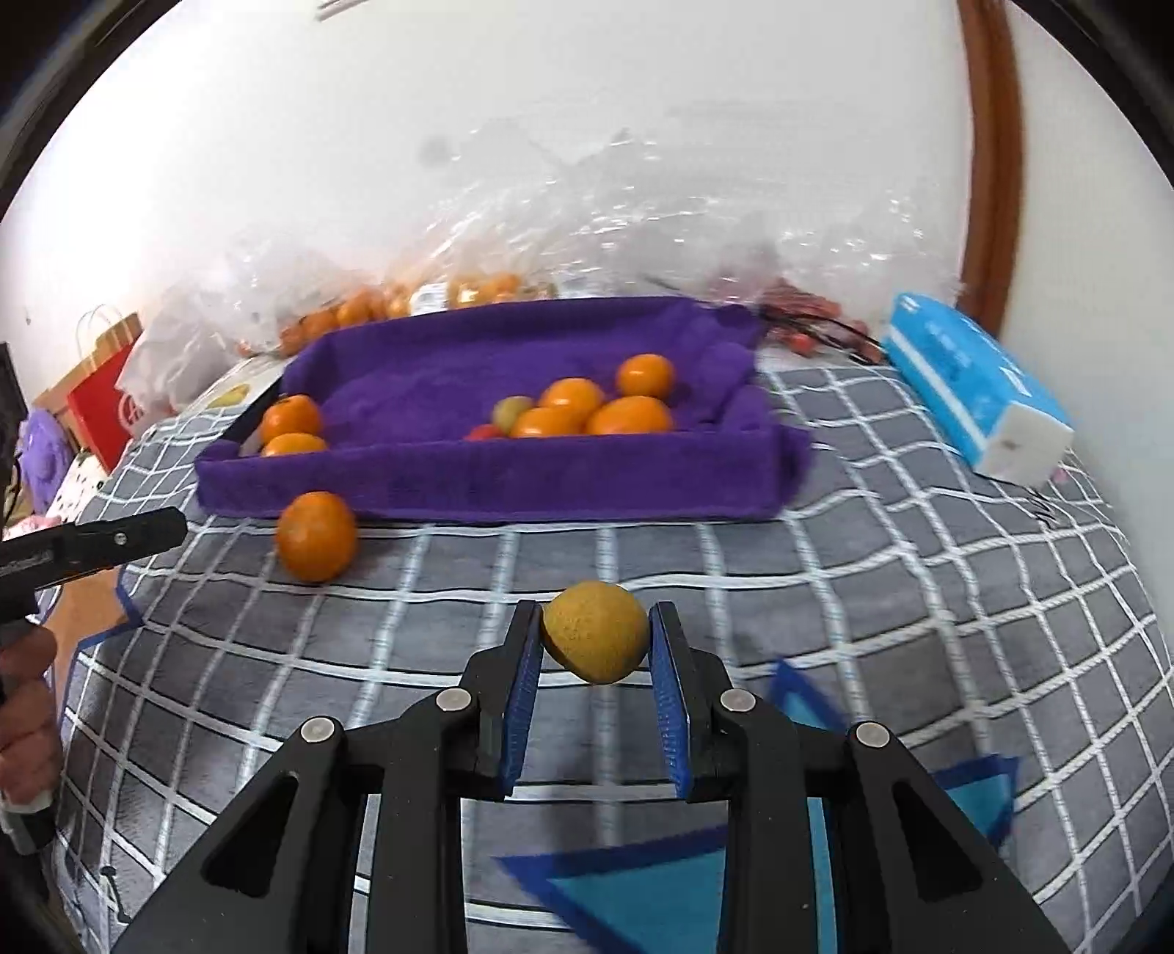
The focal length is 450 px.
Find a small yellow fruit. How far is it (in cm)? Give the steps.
Position in the image: (596, 627)
Edges: (564, 591), (630, 672)
Span in pixels = √((630 - 564)² + (672 - 591)²) = 104 px
True span ≈ 2.6 cm
Distance from the camera = focal length × true span / span in pixels = 450 × 2.6 / 104 = 11.2 cm
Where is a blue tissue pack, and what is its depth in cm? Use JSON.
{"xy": [963, 382], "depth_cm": 20.3}
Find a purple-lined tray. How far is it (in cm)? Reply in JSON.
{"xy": [401, 389], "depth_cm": 30.7}
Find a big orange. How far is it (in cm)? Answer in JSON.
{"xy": [315, 538], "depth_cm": 16.5}
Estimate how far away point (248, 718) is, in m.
0.119
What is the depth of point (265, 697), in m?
0.128
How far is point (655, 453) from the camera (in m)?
0.185
